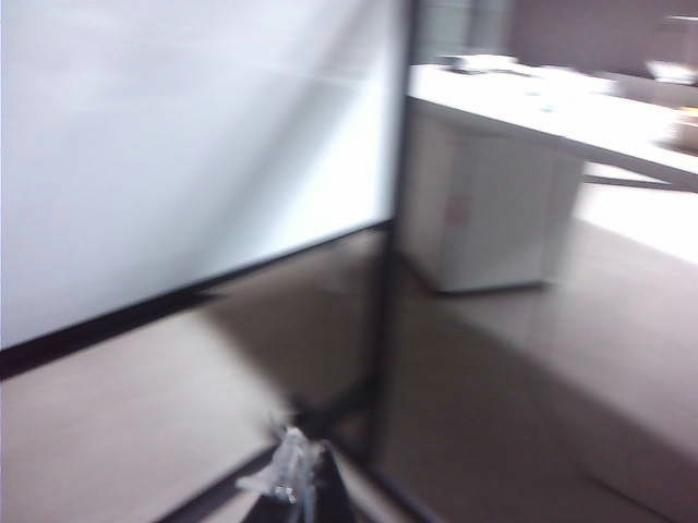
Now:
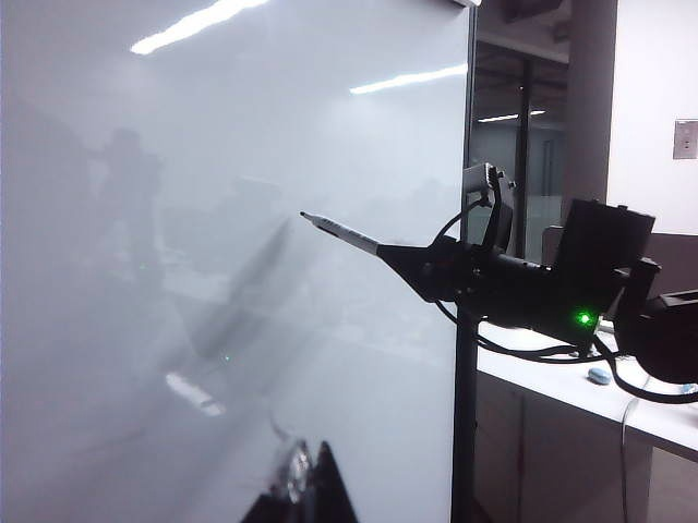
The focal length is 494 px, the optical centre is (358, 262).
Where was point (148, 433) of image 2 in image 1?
out of view
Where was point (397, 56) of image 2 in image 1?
out of view
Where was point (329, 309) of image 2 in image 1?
out of view
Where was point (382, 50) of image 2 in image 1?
out of view
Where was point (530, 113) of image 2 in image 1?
out of view
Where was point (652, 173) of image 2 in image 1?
out of view
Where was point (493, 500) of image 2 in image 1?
[428, 256]
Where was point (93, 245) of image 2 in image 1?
out of view
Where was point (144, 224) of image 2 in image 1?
out of view
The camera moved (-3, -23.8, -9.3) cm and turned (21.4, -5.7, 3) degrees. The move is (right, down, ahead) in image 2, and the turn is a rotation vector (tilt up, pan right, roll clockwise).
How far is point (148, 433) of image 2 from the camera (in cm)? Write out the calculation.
Match in image 1: out of view, so can't triangulate
Depth by eye ≈ 47.4 cm
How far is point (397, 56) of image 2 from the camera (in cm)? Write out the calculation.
Match in image 1: out of view, so can't triangulate
Depth by eye ≈ 63.5 cm
